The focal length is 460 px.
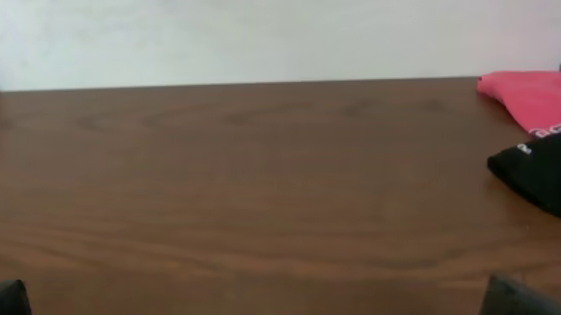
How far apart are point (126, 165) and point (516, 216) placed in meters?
0.358

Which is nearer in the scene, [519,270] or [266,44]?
[519,270]

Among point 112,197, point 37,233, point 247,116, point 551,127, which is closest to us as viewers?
point 37,233

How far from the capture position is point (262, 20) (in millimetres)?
551

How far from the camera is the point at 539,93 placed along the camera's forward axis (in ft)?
1.684

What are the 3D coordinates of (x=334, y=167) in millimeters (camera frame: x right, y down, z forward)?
(50, 9, 441)

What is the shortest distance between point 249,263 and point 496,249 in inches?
6.98

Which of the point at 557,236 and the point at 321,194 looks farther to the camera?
the point at 321,194

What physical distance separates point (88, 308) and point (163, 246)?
72mm

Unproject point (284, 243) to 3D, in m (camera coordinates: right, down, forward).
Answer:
(0.003, 0.066, 0.356)

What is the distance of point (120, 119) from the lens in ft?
1.830

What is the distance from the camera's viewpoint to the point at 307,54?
0.570 m

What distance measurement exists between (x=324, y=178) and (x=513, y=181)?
156 millimetres

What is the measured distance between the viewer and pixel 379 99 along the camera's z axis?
554 millimetres

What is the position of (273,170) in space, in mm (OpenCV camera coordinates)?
(-8, 12, 444)

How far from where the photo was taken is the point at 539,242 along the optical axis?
0.340 meters

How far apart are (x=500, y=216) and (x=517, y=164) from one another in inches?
2.06

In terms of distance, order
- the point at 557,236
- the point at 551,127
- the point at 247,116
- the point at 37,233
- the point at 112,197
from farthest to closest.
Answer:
the point at 247,116 > the point at 551,127 > the point at 112,197 > the point at 37,233 > the point at 557,236

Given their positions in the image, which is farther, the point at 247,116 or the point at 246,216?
the point at 247,116

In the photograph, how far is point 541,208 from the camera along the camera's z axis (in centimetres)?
37.0

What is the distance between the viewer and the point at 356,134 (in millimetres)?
487

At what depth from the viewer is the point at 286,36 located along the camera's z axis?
1.831ft

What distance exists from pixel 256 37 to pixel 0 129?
1.141 feet
